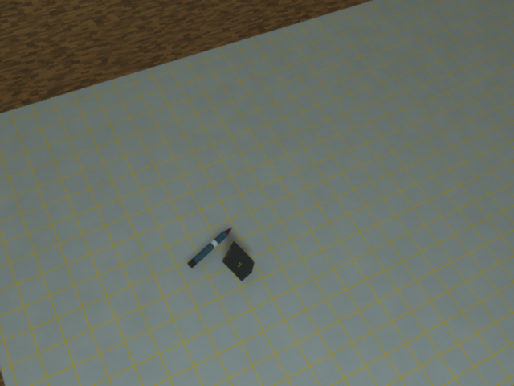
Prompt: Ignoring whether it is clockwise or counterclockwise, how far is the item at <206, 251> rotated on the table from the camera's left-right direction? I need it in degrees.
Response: 47

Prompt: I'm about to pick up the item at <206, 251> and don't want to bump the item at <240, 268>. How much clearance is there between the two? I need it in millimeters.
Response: 25

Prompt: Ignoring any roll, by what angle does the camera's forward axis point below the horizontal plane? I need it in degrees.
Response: 60

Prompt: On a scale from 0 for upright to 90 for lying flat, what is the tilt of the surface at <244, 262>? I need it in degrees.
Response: 26

